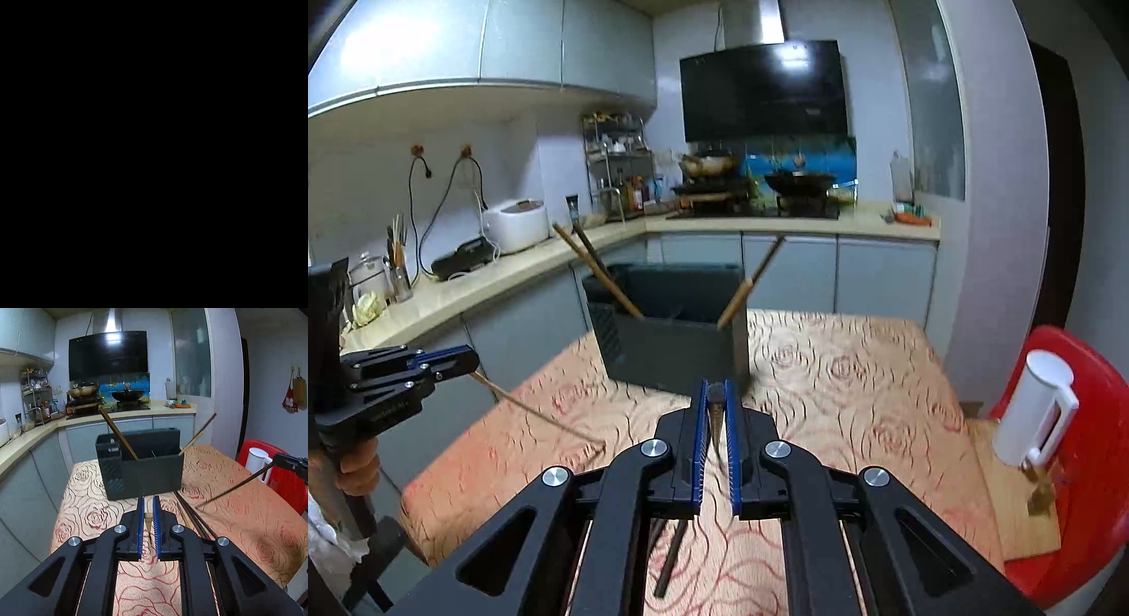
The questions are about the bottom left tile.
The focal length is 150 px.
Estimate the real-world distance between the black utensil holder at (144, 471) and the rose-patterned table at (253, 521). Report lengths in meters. My estimate is 0.311 meters.
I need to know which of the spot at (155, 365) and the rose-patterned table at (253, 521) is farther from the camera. the spot at (155, 365)
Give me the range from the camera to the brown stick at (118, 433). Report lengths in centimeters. It's roughly 27.5 centimeters from the lens.
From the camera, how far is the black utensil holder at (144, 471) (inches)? Its depth is about 14.0 inches.
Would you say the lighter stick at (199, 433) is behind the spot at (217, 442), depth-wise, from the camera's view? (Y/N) N
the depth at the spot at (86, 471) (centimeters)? That's 51.2 centimeters.
